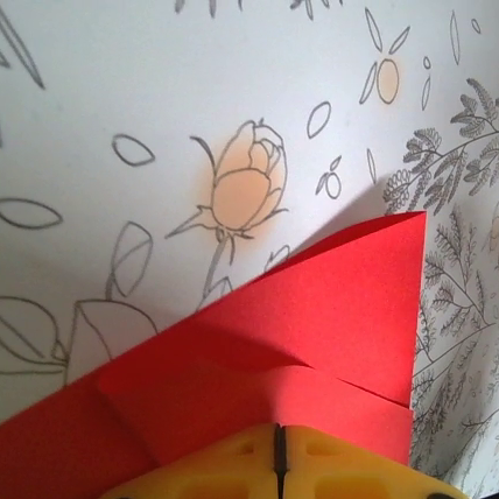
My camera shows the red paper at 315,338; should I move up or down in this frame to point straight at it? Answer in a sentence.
As shown by the wrist cam, the gripper reaches the red paper at 315,338 in aim by moving up.
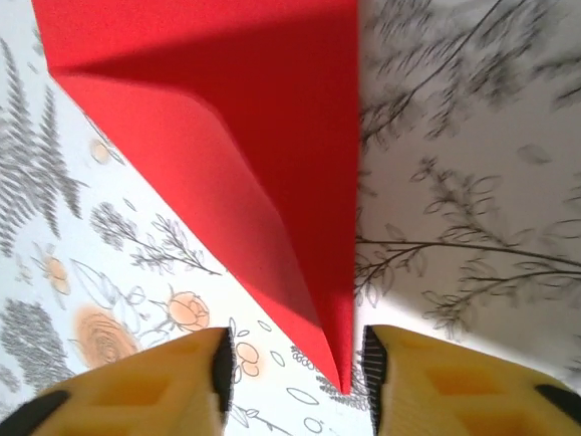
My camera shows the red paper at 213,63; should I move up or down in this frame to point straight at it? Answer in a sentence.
As shown by the wrist cam, the gripper reaches the red paper at 213,63 in aim by moving up.
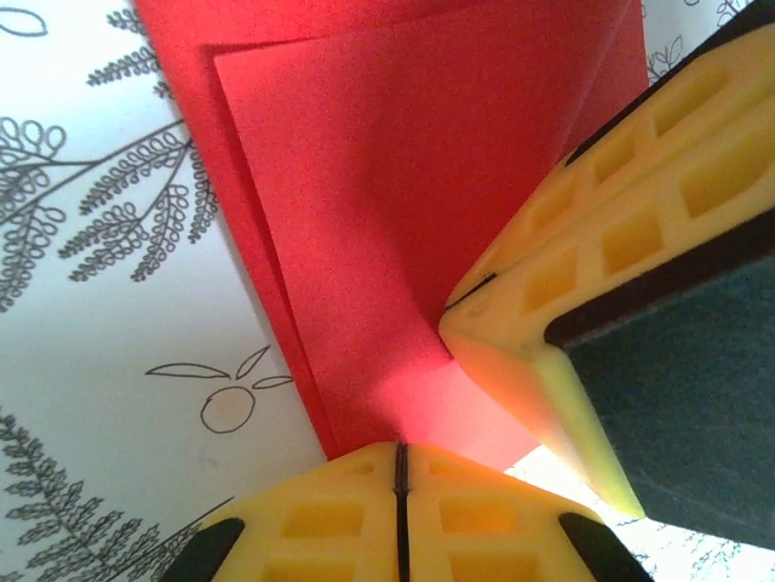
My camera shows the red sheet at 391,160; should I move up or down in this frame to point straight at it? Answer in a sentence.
As shown by the wrist cam, the gripper reaches the red sheet at 391,160 in aim by moving up.
